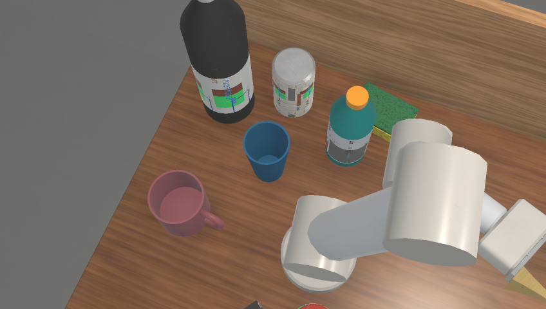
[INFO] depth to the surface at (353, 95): 788 mm
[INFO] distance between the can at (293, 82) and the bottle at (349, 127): 116 mm
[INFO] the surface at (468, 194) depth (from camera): 526 mm
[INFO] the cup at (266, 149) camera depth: 939 mm
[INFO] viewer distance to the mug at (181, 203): 930 mm
